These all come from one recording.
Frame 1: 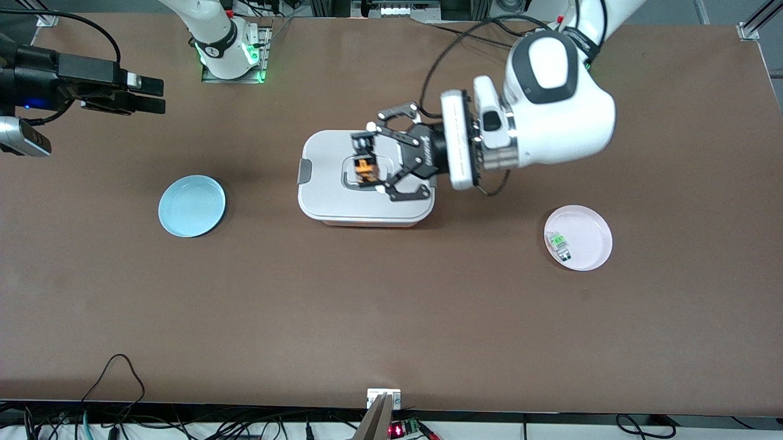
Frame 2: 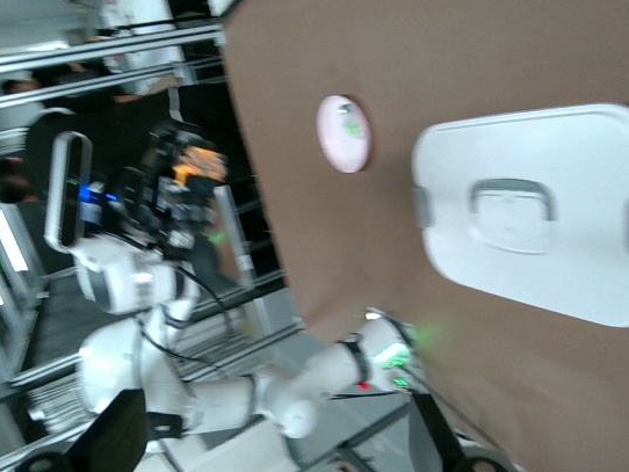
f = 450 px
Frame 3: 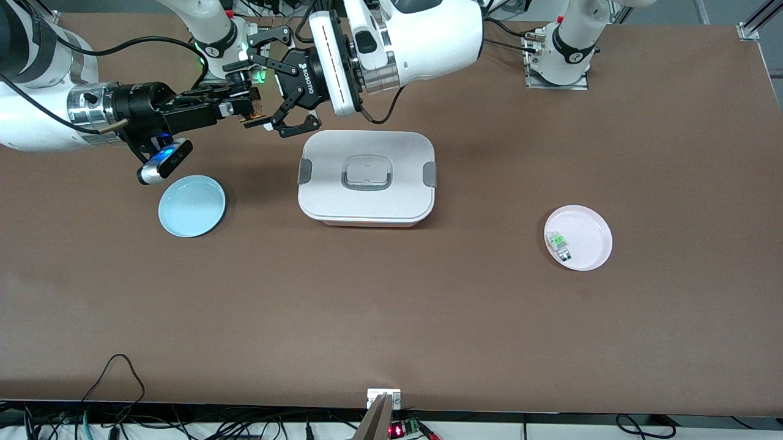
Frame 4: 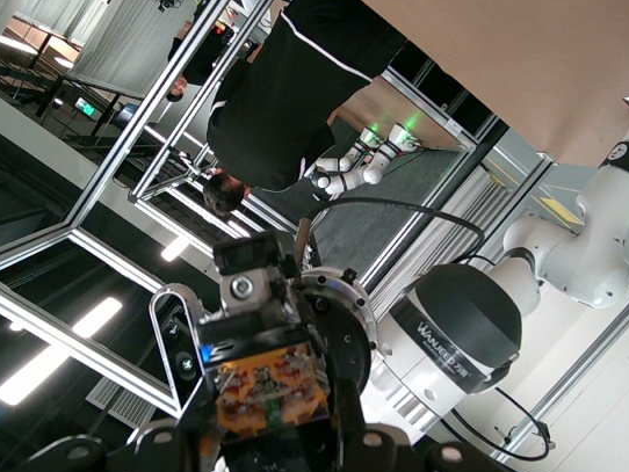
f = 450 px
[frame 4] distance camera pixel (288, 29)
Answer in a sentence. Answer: That's 175.0 cm.
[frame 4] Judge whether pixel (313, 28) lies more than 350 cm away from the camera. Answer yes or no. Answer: no
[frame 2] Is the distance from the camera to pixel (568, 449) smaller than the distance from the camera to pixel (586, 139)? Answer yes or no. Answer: no
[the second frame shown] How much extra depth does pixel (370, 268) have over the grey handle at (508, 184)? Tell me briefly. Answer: 68.4 cm more distance.
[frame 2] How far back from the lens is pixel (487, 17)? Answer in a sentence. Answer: That's 66.6 cm.
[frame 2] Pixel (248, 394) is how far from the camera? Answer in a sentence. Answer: Its depth is about 105.0 cm.
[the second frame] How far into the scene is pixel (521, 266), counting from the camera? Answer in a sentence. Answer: I'd estimate 55.9 cm.
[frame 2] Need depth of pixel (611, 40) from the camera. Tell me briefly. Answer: 53.6 cm or so.
